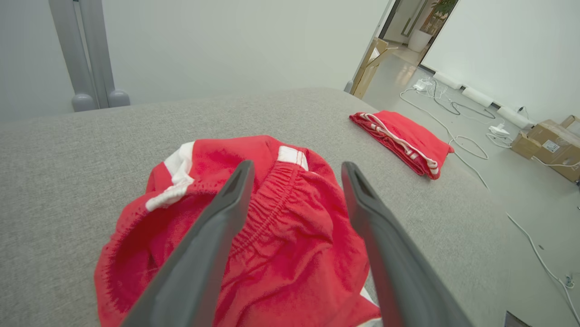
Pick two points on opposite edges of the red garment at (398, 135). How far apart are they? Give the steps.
True span: about 16.2 cm
Edge pixels: (367, 113), (441, 165)
Span in pixels = sqrt((441 - 367)^2 + (165 - 113)^2) = 90 px
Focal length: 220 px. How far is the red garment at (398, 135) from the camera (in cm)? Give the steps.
Depth = focal length * true span / span in pixels = 220 * 16.2 / 90 = 39.6 cm
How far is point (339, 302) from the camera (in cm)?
12.3
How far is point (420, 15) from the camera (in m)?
3.765
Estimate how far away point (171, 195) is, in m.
0.121
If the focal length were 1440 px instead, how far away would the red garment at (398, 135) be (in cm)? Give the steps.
Depth = focal length * true span / span in pixels = 1440 * 16.2 / 90 = 259.2 cm
